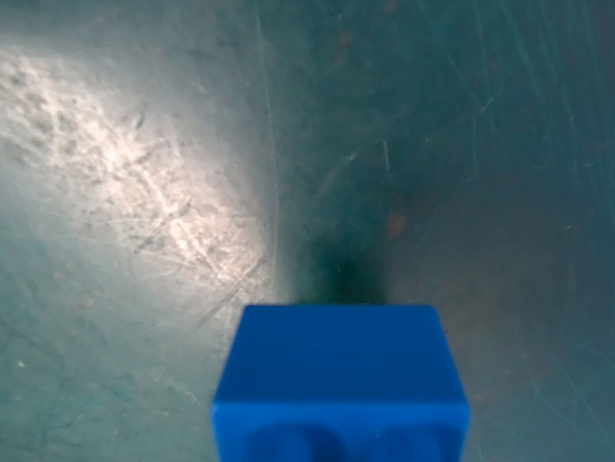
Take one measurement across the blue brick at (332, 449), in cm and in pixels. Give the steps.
Real size ≈ 4.1 cm
Edges: (217, 447), (461, 452)
Size in the image = √((461 − 217)² + (452 − 447)²) = 244 px
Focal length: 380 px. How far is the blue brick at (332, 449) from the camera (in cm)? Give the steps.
Distance from the camera = focal length × real size / size in the image = 380 × 4.1 / 244 = 6.4 cm
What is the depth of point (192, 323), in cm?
11.2
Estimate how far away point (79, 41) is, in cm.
8.2
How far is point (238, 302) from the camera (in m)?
0.109
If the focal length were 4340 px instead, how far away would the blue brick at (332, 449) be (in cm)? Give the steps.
Distance from the camera = focal length × real size / size in the image = 4340 × 4.1 / 244 = 72.9 cm
